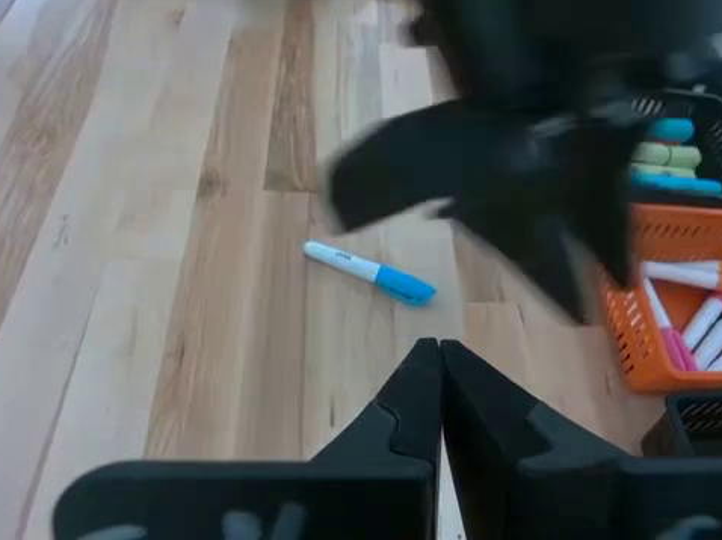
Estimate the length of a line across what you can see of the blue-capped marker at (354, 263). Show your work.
Physical span: about 8.5 cm
Endpoints: (308, 241), (429, 299)
Span in pixels = sqrt((429 - 308)^2 + (299 - 241)^2) = 134 px
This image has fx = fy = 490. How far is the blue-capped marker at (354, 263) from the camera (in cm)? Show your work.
Distance from the camera = focal length * physical span / span in pixels = 490 * 8.5 / 134 = 31.1 cm
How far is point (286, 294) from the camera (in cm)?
29.8
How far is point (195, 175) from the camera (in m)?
0.34
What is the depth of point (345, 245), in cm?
32.4
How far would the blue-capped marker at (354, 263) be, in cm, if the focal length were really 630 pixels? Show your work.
Distance from the camera = focal length * physical span / span in pixels = 630 * 8.5 / 134 = 40.0 cm
